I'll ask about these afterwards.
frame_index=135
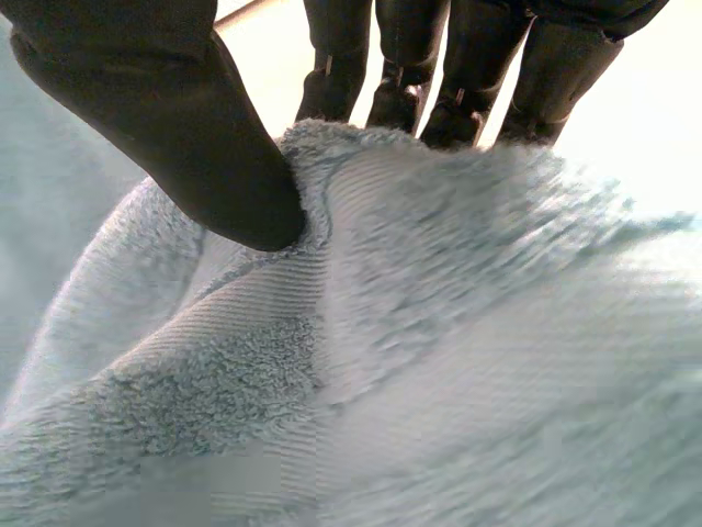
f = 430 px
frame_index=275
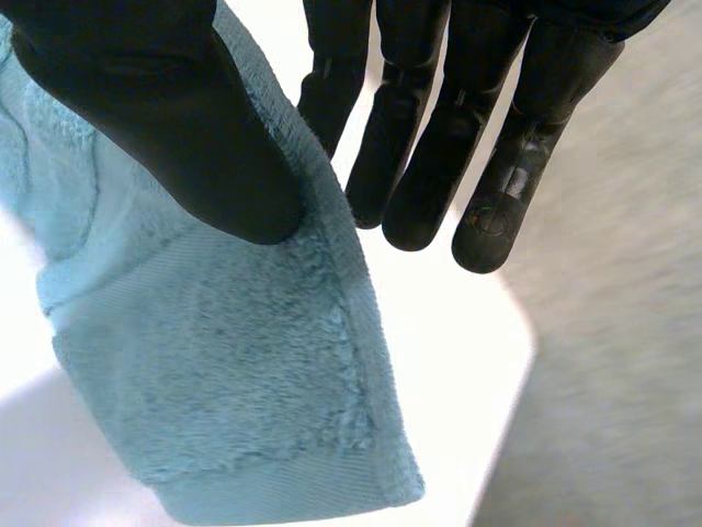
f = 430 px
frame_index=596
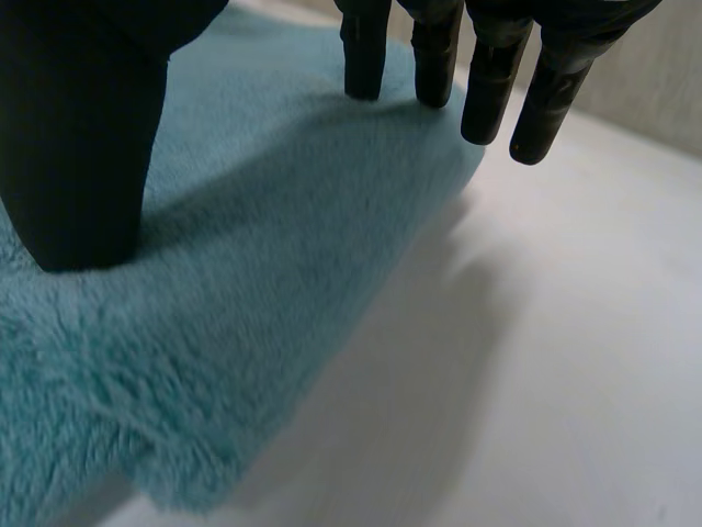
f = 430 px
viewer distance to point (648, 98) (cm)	50.6
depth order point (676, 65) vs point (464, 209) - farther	point (676, 65)
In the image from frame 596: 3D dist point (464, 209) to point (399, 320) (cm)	14.3
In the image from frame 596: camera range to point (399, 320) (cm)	28.7
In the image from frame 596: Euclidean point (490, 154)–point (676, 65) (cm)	24.6
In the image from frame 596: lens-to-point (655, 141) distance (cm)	51.5
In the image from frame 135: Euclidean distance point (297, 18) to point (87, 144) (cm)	46.7
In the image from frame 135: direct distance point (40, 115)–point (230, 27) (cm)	39.4
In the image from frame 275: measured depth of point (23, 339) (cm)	29.2
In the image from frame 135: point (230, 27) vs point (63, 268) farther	point (230, 27)
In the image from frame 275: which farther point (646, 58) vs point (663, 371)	point (663, 371)
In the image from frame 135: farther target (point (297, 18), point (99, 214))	point (297, 18)
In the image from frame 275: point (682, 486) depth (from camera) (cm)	67.6
